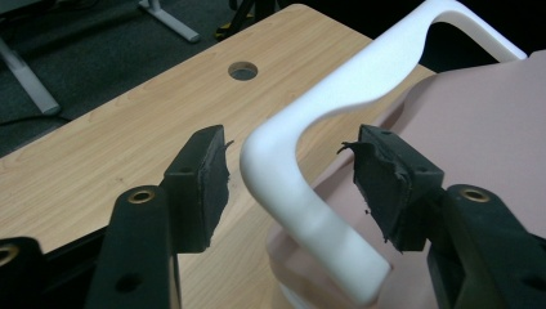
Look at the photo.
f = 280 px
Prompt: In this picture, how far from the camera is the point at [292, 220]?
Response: Roughly 9.1 cm.

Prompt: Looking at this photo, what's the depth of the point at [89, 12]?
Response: Roughly 161.6 cm.

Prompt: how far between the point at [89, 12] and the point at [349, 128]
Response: Roughly 186.6 cm.

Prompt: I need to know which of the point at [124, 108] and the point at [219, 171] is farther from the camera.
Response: The point at [124, 108].

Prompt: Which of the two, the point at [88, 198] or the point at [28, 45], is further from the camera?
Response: The point at [28, 45].

